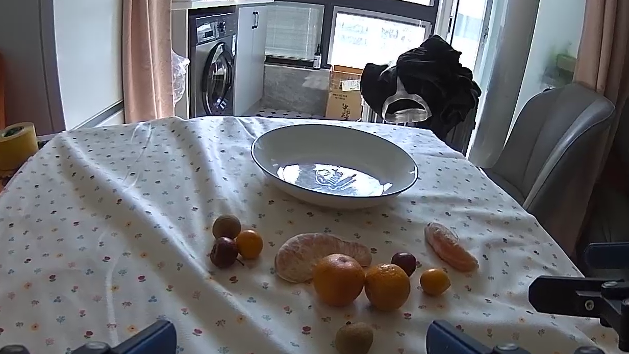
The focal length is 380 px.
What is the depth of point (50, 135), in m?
0.566
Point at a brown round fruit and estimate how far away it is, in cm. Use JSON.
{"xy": [354, 339], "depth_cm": 26.6}
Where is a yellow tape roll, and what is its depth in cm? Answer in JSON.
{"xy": [15, 145], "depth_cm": 44.5}
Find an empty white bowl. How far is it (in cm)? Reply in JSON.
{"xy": [334, 151], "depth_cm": 52.9}
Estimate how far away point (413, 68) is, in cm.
126.3
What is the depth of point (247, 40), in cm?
228.1
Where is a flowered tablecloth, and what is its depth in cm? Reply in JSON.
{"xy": [114, 250], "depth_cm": 33.4}
